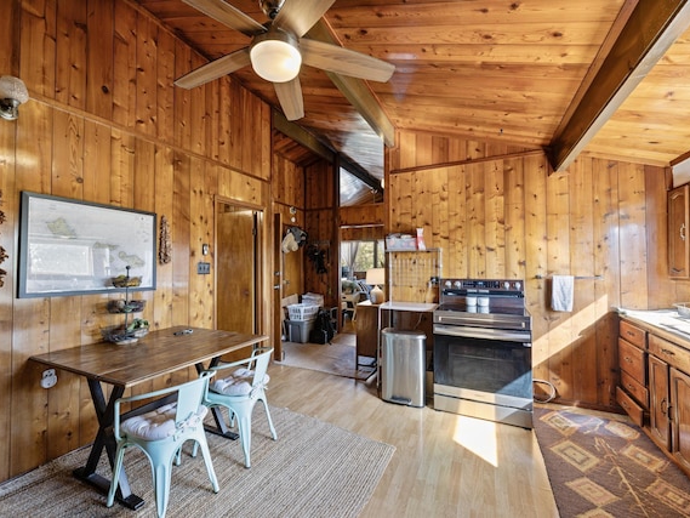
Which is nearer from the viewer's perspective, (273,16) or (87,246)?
(273,16)

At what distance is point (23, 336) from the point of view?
1933mm

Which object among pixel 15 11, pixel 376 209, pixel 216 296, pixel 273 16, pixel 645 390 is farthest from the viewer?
pixel 376 209

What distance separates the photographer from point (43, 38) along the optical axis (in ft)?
6.71

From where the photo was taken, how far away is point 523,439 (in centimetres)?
257

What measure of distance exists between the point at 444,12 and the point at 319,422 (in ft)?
10.1

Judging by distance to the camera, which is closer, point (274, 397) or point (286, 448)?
point (286, 448)

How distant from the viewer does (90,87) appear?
230cm

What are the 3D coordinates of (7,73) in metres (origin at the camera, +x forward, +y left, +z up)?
(1.89, 2.13, 1.17)

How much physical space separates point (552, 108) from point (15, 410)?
4.37 m

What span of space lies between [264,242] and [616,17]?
3.63 metres

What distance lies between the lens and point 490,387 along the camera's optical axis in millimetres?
2870

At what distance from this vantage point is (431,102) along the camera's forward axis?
300 centimetres

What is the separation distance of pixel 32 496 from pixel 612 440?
4.00 m

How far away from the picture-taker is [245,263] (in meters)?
4.10

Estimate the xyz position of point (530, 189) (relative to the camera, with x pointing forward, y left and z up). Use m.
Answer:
(3.35, -1.89, 0.71)

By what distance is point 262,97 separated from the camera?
4.20m

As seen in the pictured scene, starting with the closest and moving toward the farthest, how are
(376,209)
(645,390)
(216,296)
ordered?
(645,390) → (216,296) → (376,209)

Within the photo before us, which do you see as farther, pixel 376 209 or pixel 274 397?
pixel 376 209

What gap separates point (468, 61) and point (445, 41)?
0.24 metres

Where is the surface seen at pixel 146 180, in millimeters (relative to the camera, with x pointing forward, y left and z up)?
(2704, 1760, 695)

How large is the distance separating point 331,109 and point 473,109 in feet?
6.36

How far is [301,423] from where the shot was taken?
8.80 ft
